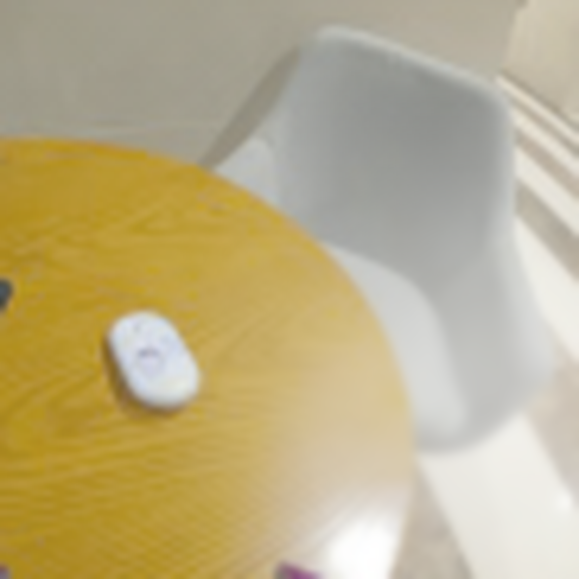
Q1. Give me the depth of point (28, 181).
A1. Seen from the camera, point (28, 181) lies at a depth of 633 mm.

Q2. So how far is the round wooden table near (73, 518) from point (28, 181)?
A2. The distance from the round wooden table near (73, 518) to point (28, 181) is 454 mm.

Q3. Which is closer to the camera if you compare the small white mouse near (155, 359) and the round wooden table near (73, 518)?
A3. Measured from the camera, the closer of the small white mouse near (155, 359) and the round wooden table near (73, 518) is the round wooden table.

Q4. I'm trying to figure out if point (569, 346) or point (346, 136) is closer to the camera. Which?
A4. In this photo, of point (569, 346) and point (346, 136), the one closer to the camera is point (346, 136).

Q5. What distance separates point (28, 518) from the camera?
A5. Along the camera's viewing axis, point (28, 518) is 329 mm out.

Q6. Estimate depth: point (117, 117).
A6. The photo places point (117, 117) at a depth of 1170 mm.

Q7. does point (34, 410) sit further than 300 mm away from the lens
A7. yep

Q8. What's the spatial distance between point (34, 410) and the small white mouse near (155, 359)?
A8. Measured point to point, point (34, 410) and the small white mouse near (155, 359) are 106 mm apart.

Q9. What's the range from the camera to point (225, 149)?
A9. From where the picture was taken, point (225, 149) is about 1353 mm away.

